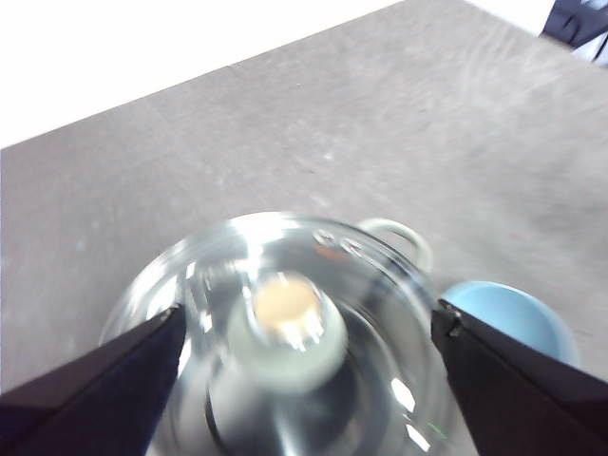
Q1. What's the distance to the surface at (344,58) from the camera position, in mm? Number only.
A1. 787

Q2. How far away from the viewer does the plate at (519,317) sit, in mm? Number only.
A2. 421

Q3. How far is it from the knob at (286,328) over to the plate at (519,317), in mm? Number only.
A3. 280

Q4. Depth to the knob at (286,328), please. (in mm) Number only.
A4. 245

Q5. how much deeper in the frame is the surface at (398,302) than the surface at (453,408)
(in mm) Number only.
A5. 59

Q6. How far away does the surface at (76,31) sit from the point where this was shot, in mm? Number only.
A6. 575

